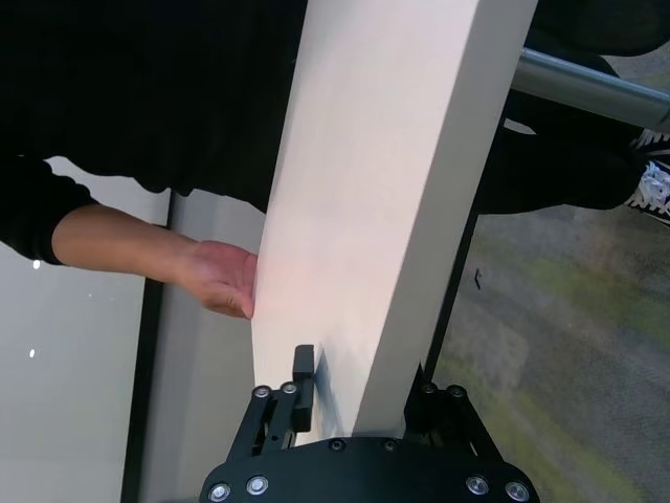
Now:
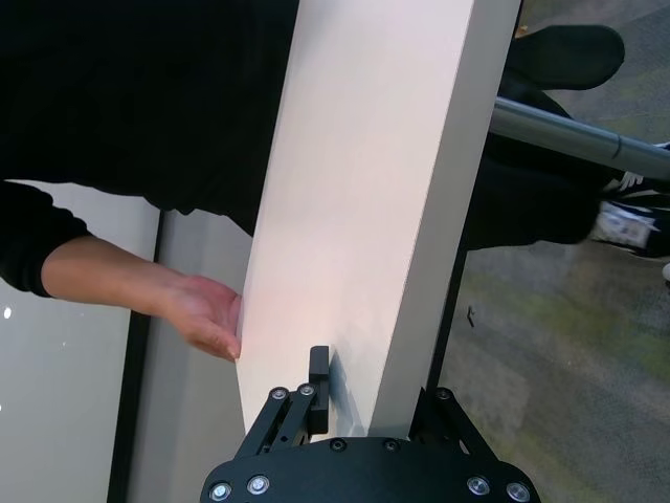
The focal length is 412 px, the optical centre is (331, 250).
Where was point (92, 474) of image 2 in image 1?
[114, 411]
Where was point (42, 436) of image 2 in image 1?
[68, 374]
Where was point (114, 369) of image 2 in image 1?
[132, 316]
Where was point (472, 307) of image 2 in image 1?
[480, 270]
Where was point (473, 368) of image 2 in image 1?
[477, 328]
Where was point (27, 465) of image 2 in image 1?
[57, 399]
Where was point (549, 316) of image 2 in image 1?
[553, 280]
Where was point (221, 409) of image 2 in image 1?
[232, 358]
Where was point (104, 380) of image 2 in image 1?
[123, 327]
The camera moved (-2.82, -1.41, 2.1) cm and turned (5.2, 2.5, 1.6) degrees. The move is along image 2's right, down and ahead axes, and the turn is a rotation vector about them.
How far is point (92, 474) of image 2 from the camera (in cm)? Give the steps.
In image 1: (114, 411)
Lens distortion: small
With the camera's turn undone = (114, 411) rotated by (-5.2, -2.5, -1.6) degrees = (86, 467)
Disparity in y = 467 - 474 = -7 px, too small to triangulate
Depth by eye ≈ 131.6 cm
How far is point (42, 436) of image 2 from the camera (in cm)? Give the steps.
In image 1: (68, 374)
Lens distortion: small
With the camera's turn undone = (68, 374) rotated by (-5.2, -2.5, -1.6) degrees = (37, 429)
Disparity in y = 429 - 436 = -7 px, too small to triangulate
Depth by eye ≈ 125.3 cm
